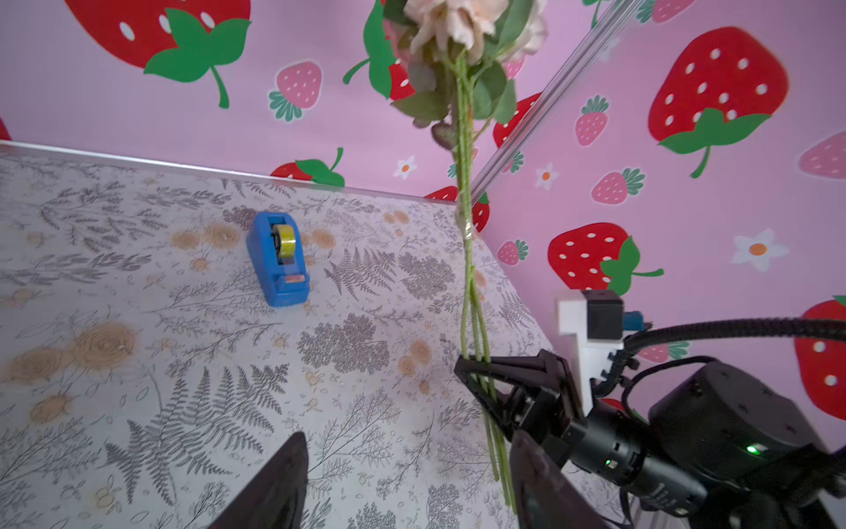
> how far till the fingertips are even with the yellowish tape at [283, 230]
Estimated 0.304m.
> Fingertips to the bouquet at [454, 39], what's the distance?
Around 0.217m, I'd say.
> fingers to the leaf at [227, 37] how far
Something like 0.450m.
> Figure out whether the yellowish tape at [283, 230] lies left or right of the hand.
Looks like left.
